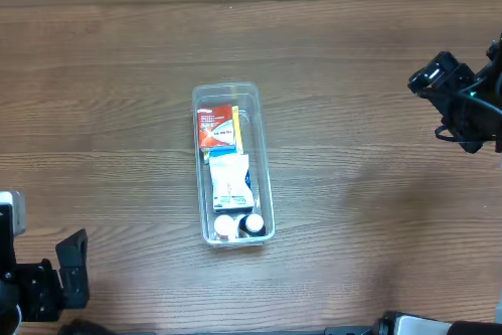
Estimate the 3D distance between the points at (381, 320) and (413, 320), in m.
0.077
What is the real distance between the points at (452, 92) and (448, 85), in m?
0.011
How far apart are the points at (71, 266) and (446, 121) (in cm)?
52.2
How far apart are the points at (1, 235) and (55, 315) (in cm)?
12.9
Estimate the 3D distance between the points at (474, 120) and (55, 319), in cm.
52.5
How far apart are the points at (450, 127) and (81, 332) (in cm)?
60.6
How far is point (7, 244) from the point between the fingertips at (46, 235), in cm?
4.5
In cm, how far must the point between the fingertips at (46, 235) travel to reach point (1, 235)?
4.7
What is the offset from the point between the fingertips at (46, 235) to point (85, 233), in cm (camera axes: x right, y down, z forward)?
4.7, -0.5, -1.5
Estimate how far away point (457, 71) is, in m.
0.612
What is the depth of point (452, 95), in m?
0.615
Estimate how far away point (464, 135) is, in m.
0.631
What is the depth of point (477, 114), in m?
0.555
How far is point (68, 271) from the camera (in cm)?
43.5
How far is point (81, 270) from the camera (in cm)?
44.0
